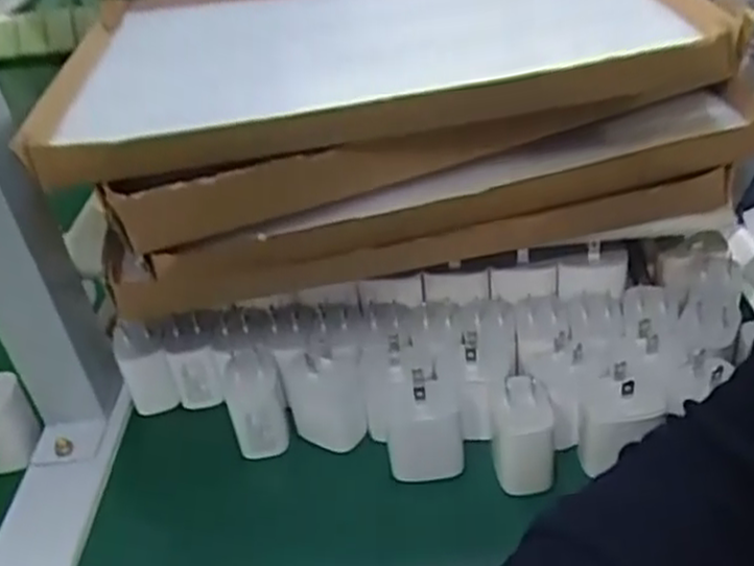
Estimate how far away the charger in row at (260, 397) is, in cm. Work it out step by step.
Edge pixels: (242, 349), (269, 458)
True span ~ 6.4 cm
Apparent span = sqrt((269 - 242)**2 + (458 - 349)**2) = 112 px
Focal length ~ 790 px
Depth = focal length * true span / apparent span = 790 * 6.4 / 112 = 45.1 cm
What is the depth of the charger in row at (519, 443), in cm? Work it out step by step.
Edge pixels: (523, 375), (522, 495)
True span ~ 6.3 cm
Apparent span = sqrt((523 - 522)**2 + (495 - 375)**2) = 120 px
Depth = focal length * true span / apparent span = 790 * 6.3 / 120 = 41.5 cm
